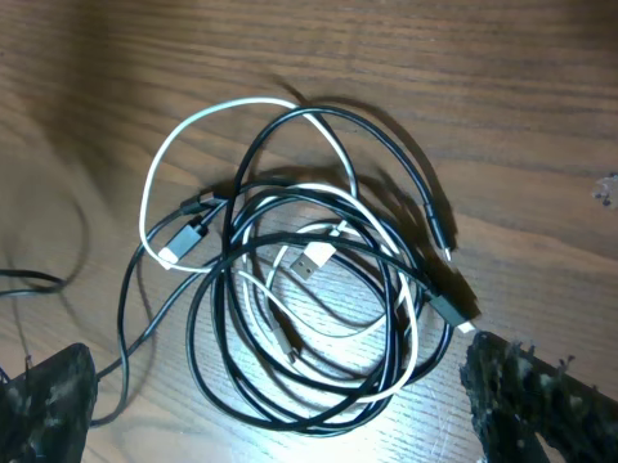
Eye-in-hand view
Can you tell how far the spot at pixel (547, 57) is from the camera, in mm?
About 205mm
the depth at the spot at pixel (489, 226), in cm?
About 22.3cm
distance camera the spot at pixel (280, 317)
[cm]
About 27.1cm
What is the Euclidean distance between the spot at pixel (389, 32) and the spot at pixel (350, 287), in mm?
About 142mm
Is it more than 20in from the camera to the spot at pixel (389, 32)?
Nope
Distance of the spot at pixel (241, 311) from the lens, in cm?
About 27.8cm
